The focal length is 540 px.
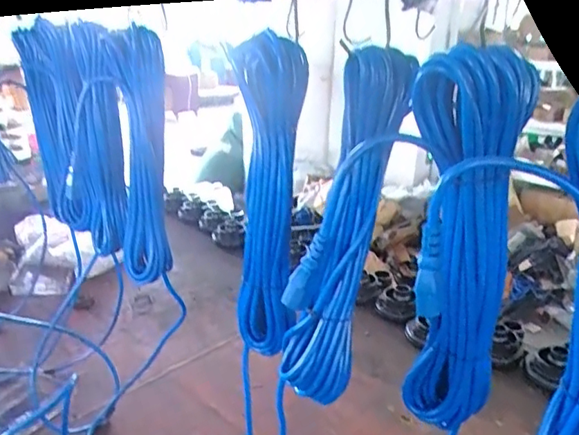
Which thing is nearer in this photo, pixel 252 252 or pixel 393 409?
pixel 252 252

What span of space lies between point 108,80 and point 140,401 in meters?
0.620

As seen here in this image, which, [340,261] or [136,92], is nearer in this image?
[340,261]

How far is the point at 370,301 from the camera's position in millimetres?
1410

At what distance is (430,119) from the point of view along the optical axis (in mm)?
419

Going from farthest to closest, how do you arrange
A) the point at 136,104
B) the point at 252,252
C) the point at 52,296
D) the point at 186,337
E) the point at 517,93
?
1. the point at 52,296
2. the point at 186,337
3. the point at 136,104
4. the point at 252,252
5. the point at 517,93

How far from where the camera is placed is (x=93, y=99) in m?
0.830

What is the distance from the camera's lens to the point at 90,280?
1.469 meters

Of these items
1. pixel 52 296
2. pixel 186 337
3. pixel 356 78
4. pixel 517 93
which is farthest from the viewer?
pixel 52 296

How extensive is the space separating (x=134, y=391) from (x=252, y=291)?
60.0cm

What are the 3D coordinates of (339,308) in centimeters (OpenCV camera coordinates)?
(5.0, 9.0, 53.2)

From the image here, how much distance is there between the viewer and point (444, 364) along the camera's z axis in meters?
0.497

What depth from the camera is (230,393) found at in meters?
1.040

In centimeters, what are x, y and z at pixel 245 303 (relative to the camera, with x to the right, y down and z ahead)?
(-5.0, 9.7, 61.4)

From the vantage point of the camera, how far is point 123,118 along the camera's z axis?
28.99 inches

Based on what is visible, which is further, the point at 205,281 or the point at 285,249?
the point at 205,281

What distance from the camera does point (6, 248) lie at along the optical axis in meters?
1.604

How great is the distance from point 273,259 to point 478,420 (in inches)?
27.06

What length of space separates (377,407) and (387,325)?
0.323 meters

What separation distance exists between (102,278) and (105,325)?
0.811ft

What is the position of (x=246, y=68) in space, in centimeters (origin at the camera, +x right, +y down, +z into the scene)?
(-4.5, -15.7, 56.7)

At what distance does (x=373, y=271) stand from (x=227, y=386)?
0.602m

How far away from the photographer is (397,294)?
4.572 feet
